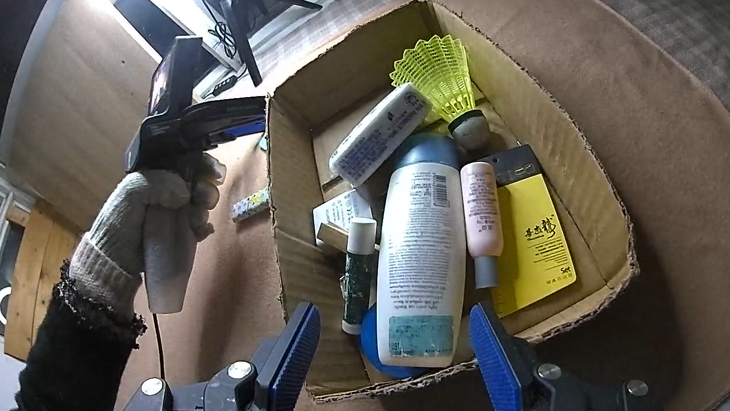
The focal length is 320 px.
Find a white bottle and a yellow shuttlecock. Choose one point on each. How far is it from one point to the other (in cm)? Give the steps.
White bottle: at (421, 265), depth ≈ 15.4 cm
Yellow shuttlecock: at (436, 66), depth ≈ 19.2 cm
Gap in the image plane ≈ 12.7 cm
Depth gap = 19.2 − 15.4 = 3.8 cm
Total distance = √(gap in the image plane² + depth gap²) = √(12.7² + 3.8²) = 13.3 cm
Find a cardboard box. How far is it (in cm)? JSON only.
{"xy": [315, 107], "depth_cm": 27.8}
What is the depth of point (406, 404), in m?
0.173
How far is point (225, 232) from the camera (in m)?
0.312
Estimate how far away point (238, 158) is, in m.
0.356
